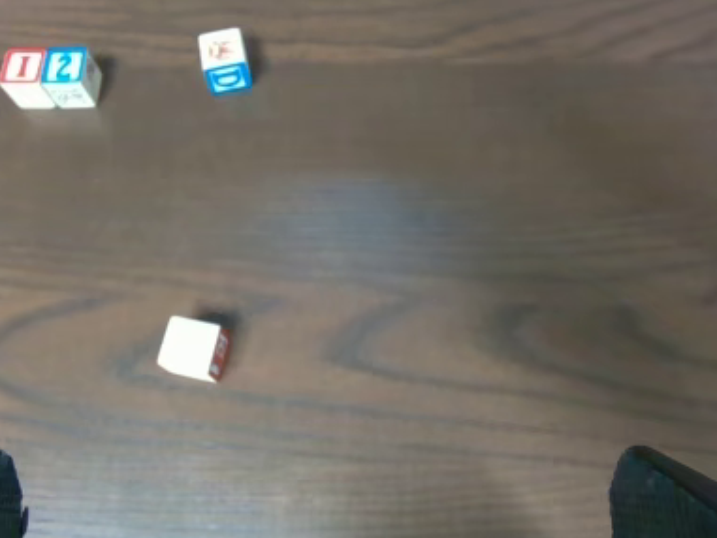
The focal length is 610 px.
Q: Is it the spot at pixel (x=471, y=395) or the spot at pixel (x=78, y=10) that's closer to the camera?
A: When the spot at pixel (x=471, y=395) and the spot at pixel (x=78, y=10) are compared by distance to the camera, the closer is the spot at pixel (x=471, y=395).
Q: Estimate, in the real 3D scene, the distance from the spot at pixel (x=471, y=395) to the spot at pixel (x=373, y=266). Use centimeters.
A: The 3D distance between the spot at pixel (x=471, y=395) and the spot at pixel (x=373, y=266) comes to 9.9cm.
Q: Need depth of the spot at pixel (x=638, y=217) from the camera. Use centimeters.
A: The picture puts the spot at pixel (x=638, y=217) at a depth of 40.5cm.
